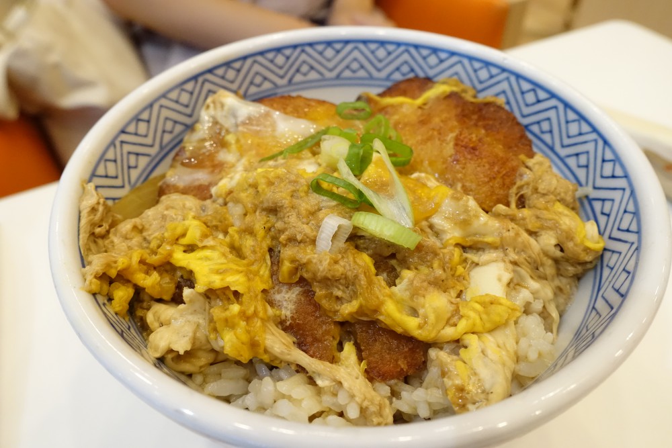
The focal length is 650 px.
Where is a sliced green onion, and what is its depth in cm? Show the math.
Position in the image: (380, 201)
Edge pixels: (343, 160), (412, 226)
Size in pixels = √((412 - 343)² + (226 - 160)²) = 95 px
Actual size ≈ 2.3 cm
Distance from the camera = focal length × actual size / size in pixels = 650 × 2.3 / 95 = 15.7 cm
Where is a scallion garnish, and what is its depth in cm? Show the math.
Position in the image: (300, 144)
Edge pixels: (262, 161), (338, 127)
Size in pixels = √((338 - 262)² + (161 - 127)²) = 83 px
Actual size ≈ 2.3 cm
Distance from the camera = focal length × actual size / size in pixels = 650 × 2.3 / 83 = 18.0 cm
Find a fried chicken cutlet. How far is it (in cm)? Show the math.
Position in the image: (457, 136)
Edge pixels: (365, 94), (516, 174)
Size in pixels = √((516 - 365)² + (174 - 94)²) = 171 px
Actual size ≈ 5.0 cm
Distance from the camera = focal length × actual size / size in pixels = 650 × 5.0 / 171 = 19.0 cm
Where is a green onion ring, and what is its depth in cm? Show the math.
Position in the image: (386, 229)
Edge pixels: (352, 215), (419, 242)
Size in pixels = √((419 - 352)² + (242 - 215)²) = 72 px
Actual size ≈ 1.6 cm
Distance from the camera = focal length × actual size / size in pixels = 650 × 1.6 / 72 = 14.4 cm
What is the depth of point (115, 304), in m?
0.15
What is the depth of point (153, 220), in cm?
16.4
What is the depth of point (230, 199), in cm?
16.5
